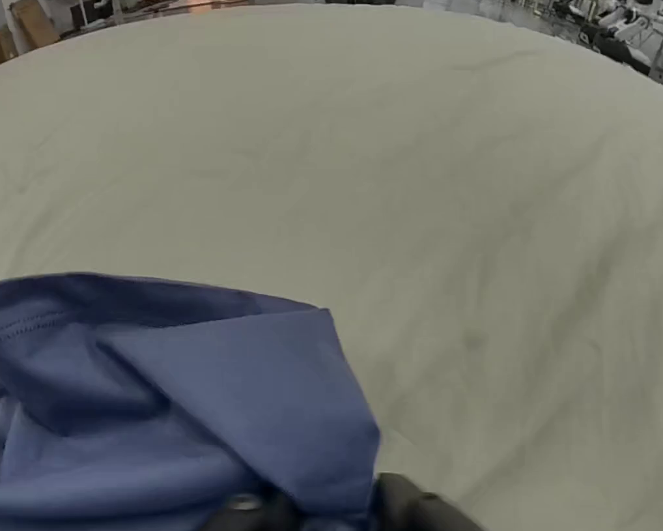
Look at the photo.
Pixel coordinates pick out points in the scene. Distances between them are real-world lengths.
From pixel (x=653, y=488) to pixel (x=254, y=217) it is 0.204 meters.
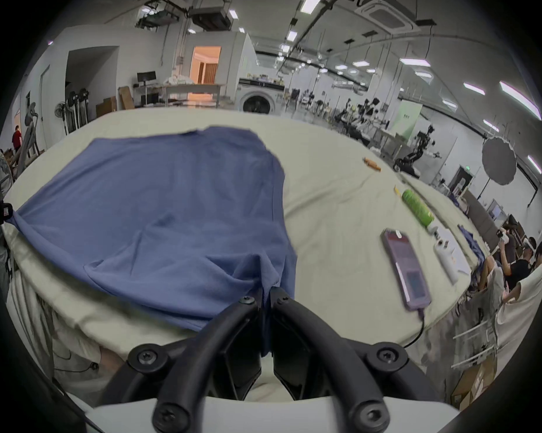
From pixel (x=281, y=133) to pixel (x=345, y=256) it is 0.551 meters.
